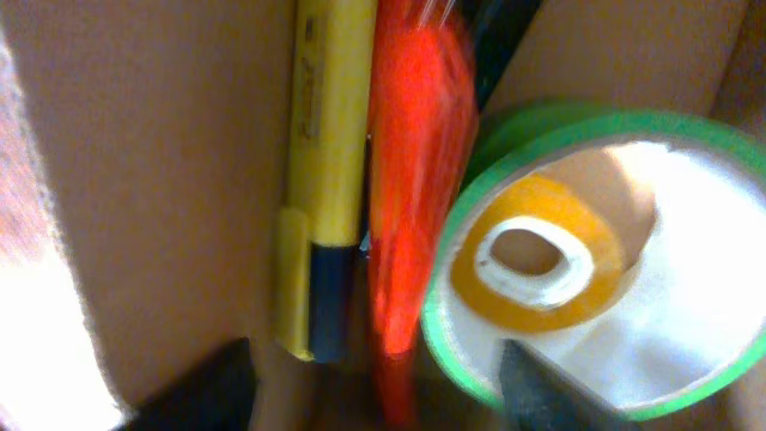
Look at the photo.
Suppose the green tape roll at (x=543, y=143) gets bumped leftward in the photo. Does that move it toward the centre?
Yes.
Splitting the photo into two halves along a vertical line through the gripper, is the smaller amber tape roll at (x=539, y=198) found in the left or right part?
Right.
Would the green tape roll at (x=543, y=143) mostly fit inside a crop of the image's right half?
Yes.
